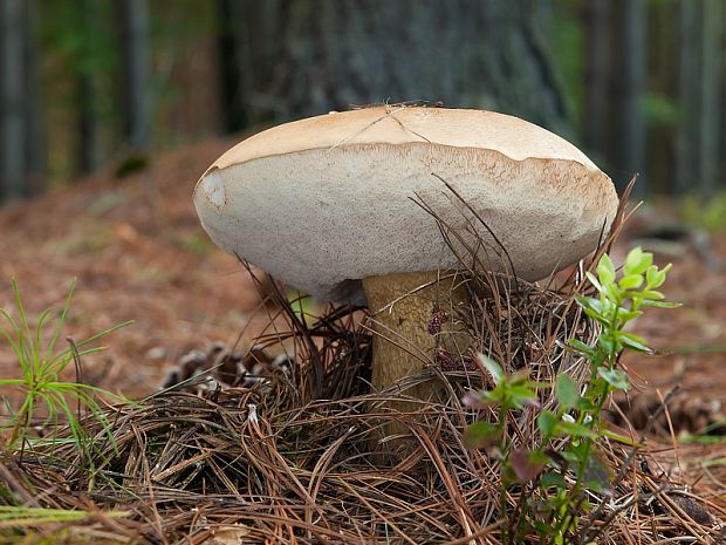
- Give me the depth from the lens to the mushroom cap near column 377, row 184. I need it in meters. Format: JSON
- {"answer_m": 0.338}
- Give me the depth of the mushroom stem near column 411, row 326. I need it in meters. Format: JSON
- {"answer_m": 0.396}
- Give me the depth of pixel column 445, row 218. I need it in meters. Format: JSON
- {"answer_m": 0.356}
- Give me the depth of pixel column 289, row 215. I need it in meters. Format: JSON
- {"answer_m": 0.356}
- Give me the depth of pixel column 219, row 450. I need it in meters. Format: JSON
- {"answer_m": 0.362}
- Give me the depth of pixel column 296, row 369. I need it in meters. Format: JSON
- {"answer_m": 0.421}
